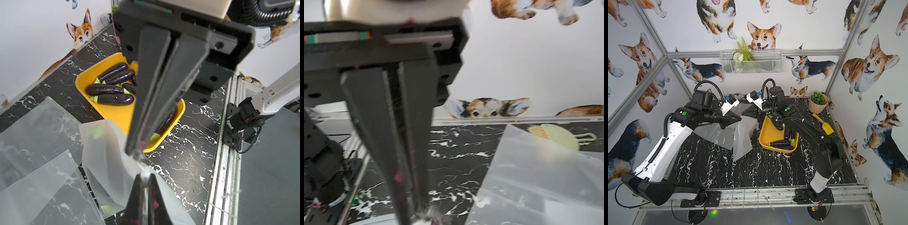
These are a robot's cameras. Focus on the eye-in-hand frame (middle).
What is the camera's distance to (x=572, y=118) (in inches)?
26.75

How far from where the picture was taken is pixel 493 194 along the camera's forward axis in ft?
1.626

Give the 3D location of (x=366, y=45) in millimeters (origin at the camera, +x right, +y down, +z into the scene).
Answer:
(-43, -30, 105)

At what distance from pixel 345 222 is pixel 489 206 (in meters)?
0.306

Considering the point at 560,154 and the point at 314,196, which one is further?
the point at 560,154

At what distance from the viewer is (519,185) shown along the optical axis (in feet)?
1.657

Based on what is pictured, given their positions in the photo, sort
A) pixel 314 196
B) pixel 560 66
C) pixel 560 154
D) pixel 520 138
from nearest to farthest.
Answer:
1. pixel 314 196
2. pixel 560 154
3. pixel 520 138
4. pixel 560 66

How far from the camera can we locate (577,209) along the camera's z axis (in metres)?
0.457

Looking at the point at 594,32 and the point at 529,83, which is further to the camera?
the point at 529,83

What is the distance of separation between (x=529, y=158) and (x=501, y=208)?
134 millimetres

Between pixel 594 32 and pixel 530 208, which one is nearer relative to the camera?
pixel 530 208

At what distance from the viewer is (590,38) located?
58.7 centimetres

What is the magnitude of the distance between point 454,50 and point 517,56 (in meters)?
0.539

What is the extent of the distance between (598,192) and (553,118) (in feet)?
0.820

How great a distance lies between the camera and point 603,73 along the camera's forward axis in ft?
2.103

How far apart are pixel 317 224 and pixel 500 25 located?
1.979 ft

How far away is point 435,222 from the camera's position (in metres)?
0.089

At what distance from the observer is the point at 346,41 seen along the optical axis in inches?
4.04

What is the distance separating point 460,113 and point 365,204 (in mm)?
390

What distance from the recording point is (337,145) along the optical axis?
465 mm

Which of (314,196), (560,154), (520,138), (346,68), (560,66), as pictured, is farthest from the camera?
(560,66)

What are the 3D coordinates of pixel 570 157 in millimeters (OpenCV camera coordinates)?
(264, 93, 518)

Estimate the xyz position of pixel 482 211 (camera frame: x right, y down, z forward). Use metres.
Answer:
(0.057, 0.189, 0.470)
